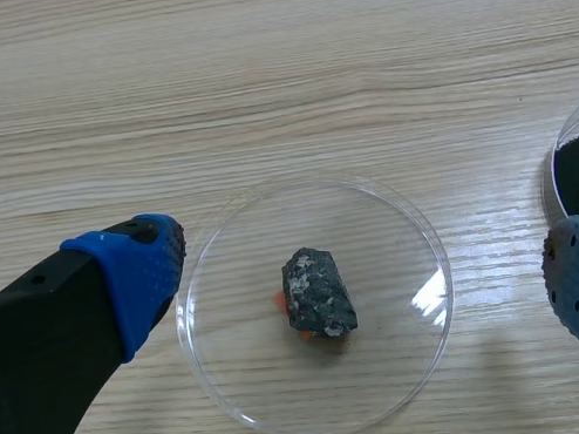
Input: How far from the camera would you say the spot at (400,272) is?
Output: 0.161 m
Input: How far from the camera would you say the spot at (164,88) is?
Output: 0.226 m
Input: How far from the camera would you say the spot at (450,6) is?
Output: 0.219 m
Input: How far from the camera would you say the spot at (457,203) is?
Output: 0.170 m
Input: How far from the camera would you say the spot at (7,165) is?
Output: 0.220 m
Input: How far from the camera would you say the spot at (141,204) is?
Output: 0.196 m
